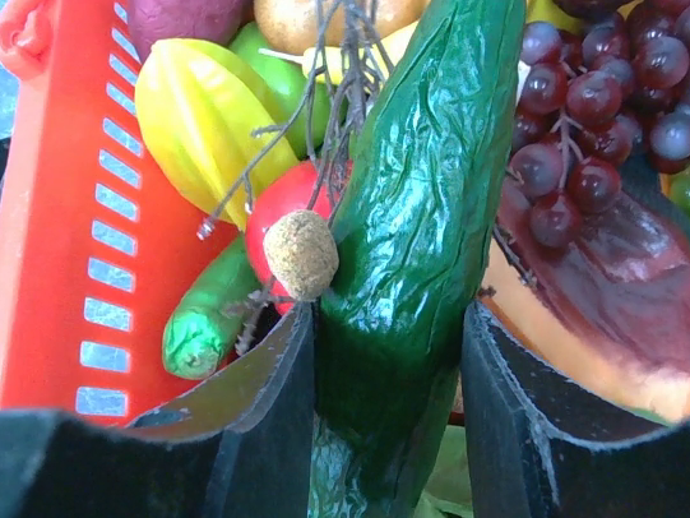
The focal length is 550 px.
Q1. What's the depth to the spot at (x=578, y=338)? Roughly is fine.
A1. 20 cm

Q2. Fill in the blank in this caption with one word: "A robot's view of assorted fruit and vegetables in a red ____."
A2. Basket

Q3. What's the camera's distance to the yellow starfruit located at (x=198, y=114)? Roughly is fine.
A3. 22 cm

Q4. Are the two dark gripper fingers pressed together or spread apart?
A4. They are spread apart, with a long green vegetable between them.

Q5. What's the depth to the dark green cucumber located at (x=422, y=235)? Roughly is fine.
A5. 12 cm

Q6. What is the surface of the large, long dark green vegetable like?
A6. It is shiny and wrinkled, with creases running along it.

Q7. The spot at (x=475, y=169) further away than the spot at (x=676, y=97)? Reply YES or NO.
A7. NO

